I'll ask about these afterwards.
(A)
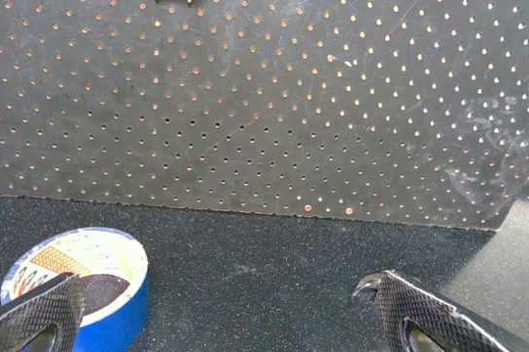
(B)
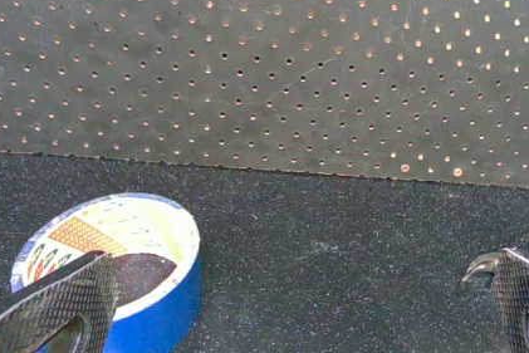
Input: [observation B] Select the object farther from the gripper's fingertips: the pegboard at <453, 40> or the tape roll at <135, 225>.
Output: pegboard
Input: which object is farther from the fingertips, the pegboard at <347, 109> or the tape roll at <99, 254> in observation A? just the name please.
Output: pegboard
